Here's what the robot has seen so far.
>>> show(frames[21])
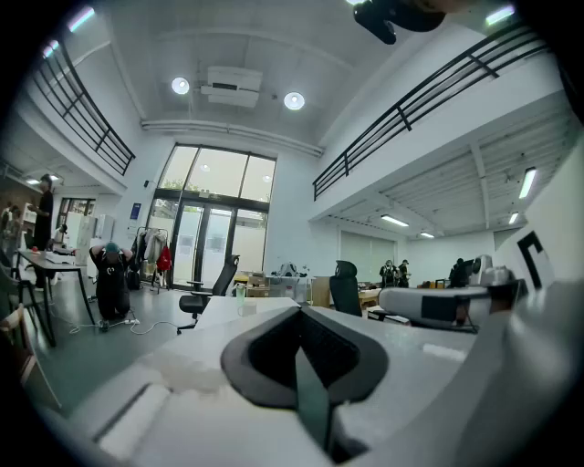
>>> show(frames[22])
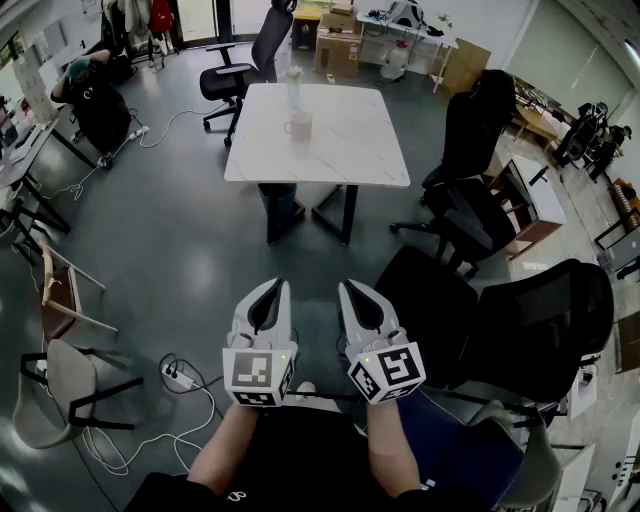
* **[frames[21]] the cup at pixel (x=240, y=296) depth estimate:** 1.0 meters
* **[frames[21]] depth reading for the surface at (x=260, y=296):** 2.7 meters
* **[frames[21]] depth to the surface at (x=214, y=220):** 3.5 meters
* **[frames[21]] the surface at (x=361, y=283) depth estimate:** 4.3 meters
